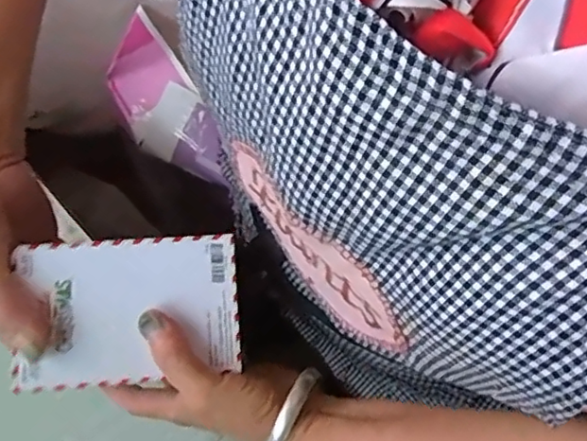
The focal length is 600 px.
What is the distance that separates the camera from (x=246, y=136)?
24.2 centimetres

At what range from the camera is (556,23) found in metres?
0.14

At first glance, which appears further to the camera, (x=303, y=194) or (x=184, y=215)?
(x=184, y=215)

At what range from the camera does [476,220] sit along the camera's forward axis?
0.530 ft

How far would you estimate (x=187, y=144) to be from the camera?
0.73 metres

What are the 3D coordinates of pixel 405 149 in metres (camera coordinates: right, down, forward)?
(0.031, -0.020, 0.165)

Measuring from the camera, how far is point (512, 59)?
147 mm

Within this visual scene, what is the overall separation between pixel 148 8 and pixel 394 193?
0.64 m

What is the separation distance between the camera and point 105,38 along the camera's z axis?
3.195 ft

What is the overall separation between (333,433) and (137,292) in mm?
137

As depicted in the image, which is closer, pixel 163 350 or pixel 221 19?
pixel 221 19

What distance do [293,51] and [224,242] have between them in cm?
19.7

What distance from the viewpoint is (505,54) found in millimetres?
148

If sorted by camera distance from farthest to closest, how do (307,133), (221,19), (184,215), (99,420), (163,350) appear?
(184,215), (99,420), (163,350), (221,19), (307,133)

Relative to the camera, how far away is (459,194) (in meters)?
0.16

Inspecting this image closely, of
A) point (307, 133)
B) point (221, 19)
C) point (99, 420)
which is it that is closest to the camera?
point (307, 133)

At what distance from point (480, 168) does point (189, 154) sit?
61.0 cm

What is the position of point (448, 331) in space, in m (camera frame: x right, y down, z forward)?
(0.051, 0.037, 0.197)

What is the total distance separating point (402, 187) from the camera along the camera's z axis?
172 mm

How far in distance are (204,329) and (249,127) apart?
160mm

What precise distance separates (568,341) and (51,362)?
0.28 metres

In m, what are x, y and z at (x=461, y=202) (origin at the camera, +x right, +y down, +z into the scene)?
(0.045, -0.005, 0.161)

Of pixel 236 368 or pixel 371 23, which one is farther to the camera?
pixel 236 368
